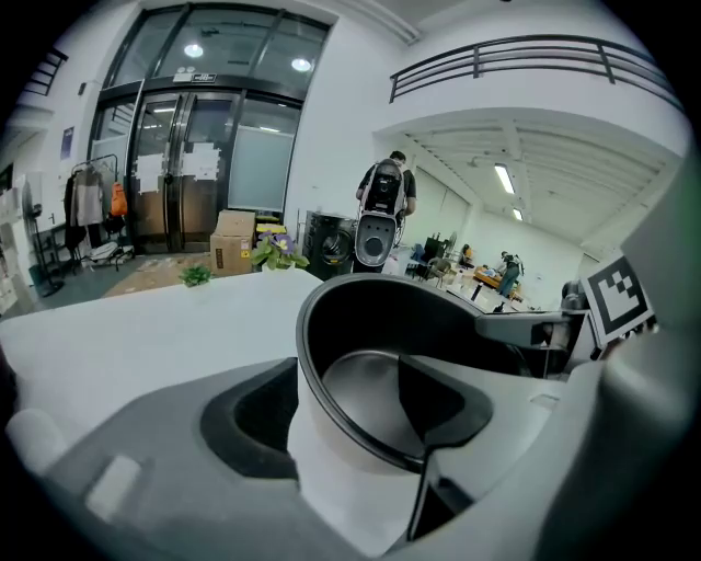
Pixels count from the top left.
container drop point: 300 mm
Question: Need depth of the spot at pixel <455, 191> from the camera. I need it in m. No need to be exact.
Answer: 3.9 meters

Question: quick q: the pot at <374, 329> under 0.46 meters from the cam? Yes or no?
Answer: yes

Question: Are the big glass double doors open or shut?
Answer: They are shut.

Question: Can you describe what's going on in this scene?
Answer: A gripper is at a white table with a dark, round, open container close to the camera. Behind it is a bright indoor space with tall glass double doors, a clothes rack and cardboard boxes. A person wearing a large backpack-like device stands with their back to the camera, and someone else is further back in the room.

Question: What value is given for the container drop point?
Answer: The container drop point is given as 300 mm.

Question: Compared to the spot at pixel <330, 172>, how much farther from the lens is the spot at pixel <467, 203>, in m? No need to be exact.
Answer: 2.2 meters

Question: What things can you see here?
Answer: I can see a dark round container, a white table, plants, cardboard boxes, a clothes rack, glass doors, a black-and-white square marker and people.

